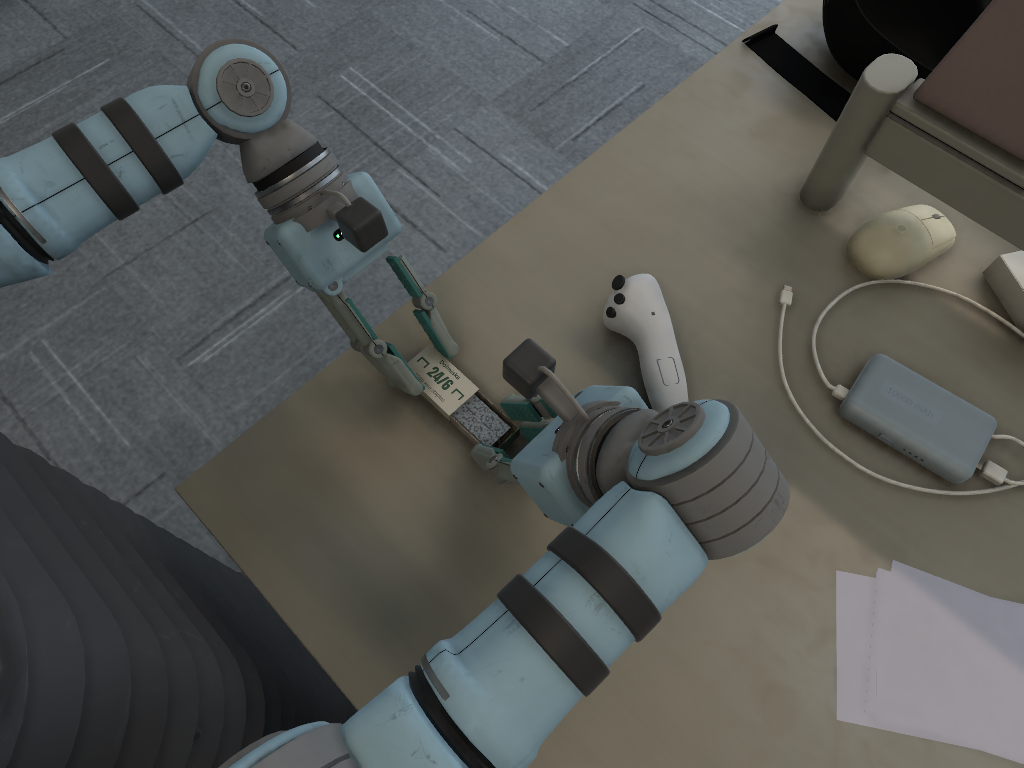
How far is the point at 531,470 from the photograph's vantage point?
0.42 meters

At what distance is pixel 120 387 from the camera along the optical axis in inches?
56.87

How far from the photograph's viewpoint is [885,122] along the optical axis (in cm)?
58.7

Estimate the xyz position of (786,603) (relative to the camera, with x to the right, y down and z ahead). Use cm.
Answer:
(20.5, 16.4, 53.0)

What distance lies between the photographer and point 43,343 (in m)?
1.49

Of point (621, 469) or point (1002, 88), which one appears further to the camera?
point (1002, 88)

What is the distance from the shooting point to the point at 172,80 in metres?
1.84

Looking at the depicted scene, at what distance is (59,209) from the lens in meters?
0.43

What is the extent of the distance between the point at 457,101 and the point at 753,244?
1.32 metres

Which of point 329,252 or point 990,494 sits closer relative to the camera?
point 329,252

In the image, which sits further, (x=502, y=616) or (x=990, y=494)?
(x=990, y=494)

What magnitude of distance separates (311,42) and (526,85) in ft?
1.96

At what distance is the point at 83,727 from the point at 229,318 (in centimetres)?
128.9

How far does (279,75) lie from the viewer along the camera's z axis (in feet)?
1.54

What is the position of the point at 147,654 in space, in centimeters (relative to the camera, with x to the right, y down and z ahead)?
(-20.3, 15.1, 39.6)

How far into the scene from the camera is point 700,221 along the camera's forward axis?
689 millimetres

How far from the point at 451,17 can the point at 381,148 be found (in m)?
0.50

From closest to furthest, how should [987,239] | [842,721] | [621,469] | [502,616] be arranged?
[502,616] → [621,469] → [842,721] → [987,239]

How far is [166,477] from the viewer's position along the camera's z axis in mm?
1359

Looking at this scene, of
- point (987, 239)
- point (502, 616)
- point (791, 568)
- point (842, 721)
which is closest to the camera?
point (502, 616)

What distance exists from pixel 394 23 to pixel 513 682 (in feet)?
6.58

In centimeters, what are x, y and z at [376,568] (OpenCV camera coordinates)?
(-10.3, 14.1, 54.1)

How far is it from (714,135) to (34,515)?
0.68 metres
